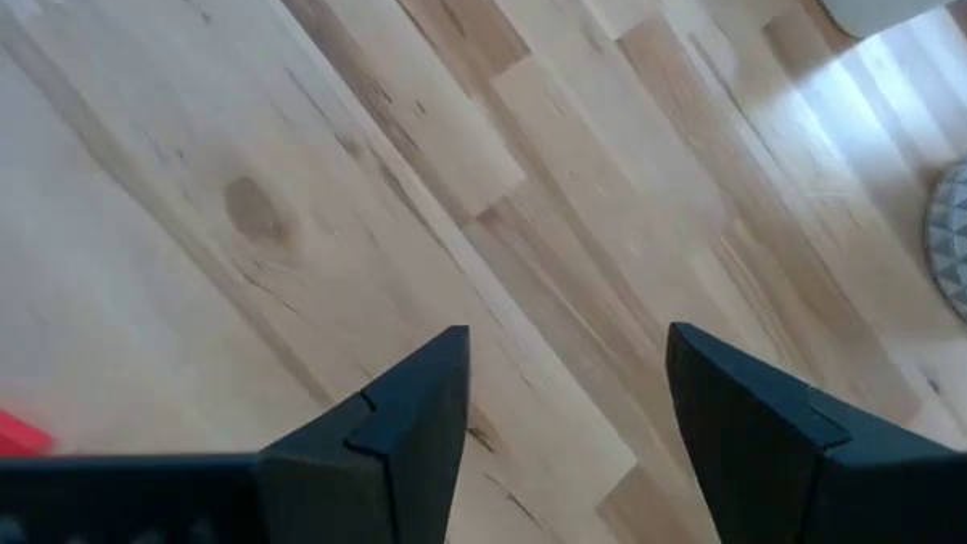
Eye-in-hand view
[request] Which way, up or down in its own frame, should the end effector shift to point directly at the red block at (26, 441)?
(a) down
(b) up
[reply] (a)
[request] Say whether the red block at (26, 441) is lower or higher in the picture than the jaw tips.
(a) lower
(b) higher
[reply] (a)
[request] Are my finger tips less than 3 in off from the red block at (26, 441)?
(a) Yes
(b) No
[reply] (b)
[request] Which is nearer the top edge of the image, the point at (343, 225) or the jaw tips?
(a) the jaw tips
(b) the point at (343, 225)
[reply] (b)
